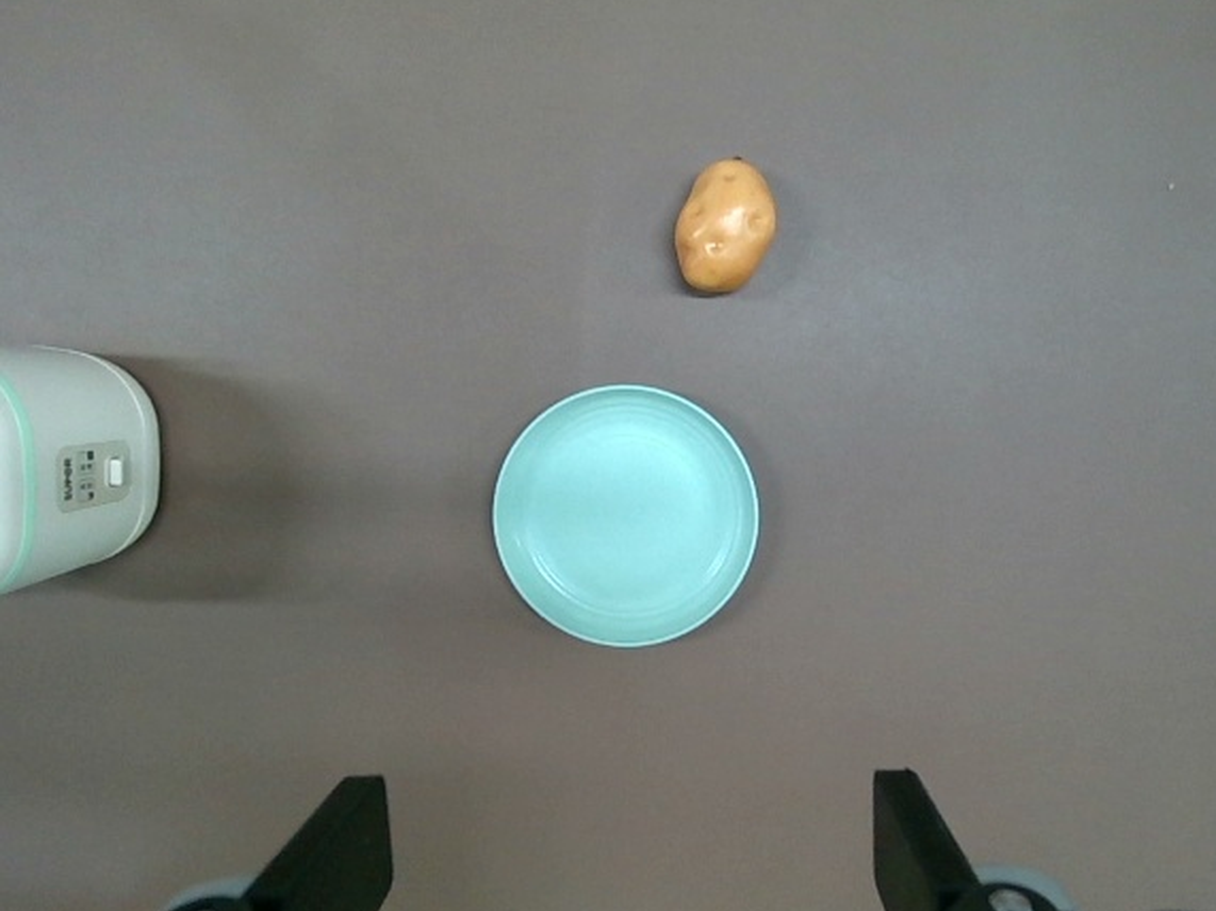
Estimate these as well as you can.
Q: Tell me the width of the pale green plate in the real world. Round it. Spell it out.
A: eight inches
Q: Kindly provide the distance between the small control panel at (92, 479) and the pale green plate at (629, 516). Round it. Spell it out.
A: fourteen inches
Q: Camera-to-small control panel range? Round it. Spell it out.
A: twenty-one inches
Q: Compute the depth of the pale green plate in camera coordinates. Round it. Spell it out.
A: twenty-five inches
